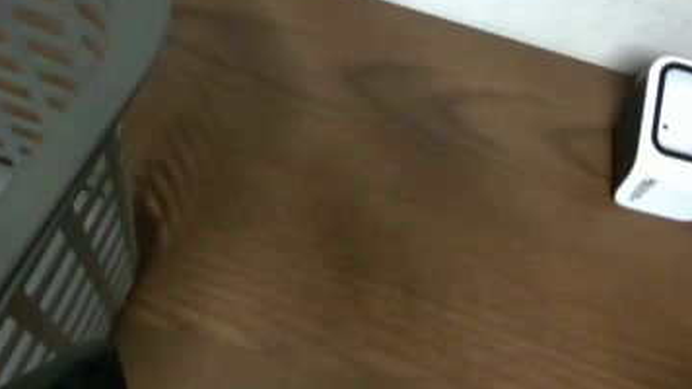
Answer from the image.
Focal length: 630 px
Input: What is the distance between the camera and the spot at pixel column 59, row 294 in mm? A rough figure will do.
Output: Around 317 mm
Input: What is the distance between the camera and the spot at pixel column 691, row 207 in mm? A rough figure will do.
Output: Around 523 mm
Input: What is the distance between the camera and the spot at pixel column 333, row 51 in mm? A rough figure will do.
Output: Around 585 mm
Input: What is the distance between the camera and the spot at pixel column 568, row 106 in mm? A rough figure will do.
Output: Around 589 mm
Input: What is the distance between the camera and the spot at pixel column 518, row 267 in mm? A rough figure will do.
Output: Around 511 mm
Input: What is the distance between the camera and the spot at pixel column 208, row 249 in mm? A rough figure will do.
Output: Around 491 mm
